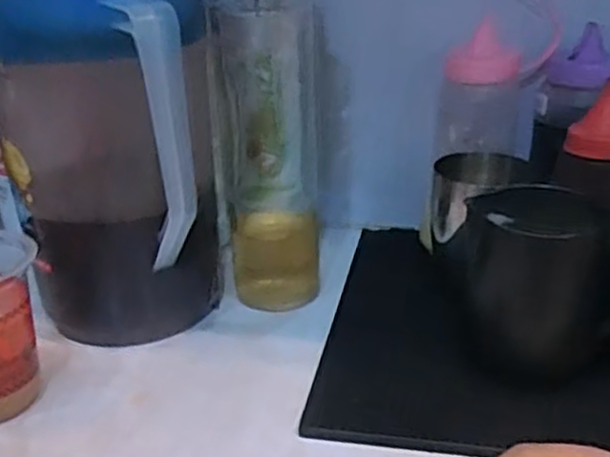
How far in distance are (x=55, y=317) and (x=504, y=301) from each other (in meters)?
0.329

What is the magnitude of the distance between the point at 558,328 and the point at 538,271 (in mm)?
43

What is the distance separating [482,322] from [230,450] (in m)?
0.179

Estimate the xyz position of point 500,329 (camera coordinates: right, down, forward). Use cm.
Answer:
(12.6, 6.6, 46.2)

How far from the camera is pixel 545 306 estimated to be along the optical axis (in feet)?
1.499

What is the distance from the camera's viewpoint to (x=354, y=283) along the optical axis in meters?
0.603

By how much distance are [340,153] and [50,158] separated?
0.925ft

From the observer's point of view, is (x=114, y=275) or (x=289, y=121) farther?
(x=289, y=121)

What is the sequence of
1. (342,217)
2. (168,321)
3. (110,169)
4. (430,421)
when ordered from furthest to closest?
(342,217) > (168,321) > (110,169) > (430,421)

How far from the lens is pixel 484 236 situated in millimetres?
462

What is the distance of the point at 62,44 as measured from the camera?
477mm

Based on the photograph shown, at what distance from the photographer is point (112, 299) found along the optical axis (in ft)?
1.794

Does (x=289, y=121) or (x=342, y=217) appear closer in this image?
(x=289, y=121)

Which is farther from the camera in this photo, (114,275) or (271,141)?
(271,141)

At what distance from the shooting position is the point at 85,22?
1.560ft

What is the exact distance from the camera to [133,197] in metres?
0.506

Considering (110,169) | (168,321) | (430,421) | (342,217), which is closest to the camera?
(430,421)

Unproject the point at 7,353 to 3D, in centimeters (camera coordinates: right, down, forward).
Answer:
(-18.3, 7.7, 44.8)

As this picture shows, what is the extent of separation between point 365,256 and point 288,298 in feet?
0.306

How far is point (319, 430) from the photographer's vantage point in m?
0.445

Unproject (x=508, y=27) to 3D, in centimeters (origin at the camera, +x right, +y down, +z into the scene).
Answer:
(17.2, -17.0, 61.9)

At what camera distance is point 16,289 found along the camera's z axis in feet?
1.466

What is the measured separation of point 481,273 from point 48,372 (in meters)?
0.303
